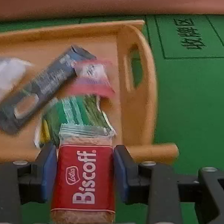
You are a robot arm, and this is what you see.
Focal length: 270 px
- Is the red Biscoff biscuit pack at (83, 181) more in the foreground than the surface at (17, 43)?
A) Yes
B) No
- A)
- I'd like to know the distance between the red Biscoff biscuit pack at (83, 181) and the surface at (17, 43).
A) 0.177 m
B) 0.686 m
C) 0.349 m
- C)
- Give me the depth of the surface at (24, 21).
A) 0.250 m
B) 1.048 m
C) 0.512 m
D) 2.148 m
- C)
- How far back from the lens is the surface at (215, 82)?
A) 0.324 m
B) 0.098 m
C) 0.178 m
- A)
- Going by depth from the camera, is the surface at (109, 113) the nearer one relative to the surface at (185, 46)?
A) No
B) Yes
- B)
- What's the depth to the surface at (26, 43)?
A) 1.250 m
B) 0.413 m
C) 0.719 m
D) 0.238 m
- B)
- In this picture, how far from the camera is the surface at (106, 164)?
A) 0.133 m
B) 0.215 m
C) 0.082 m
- A)
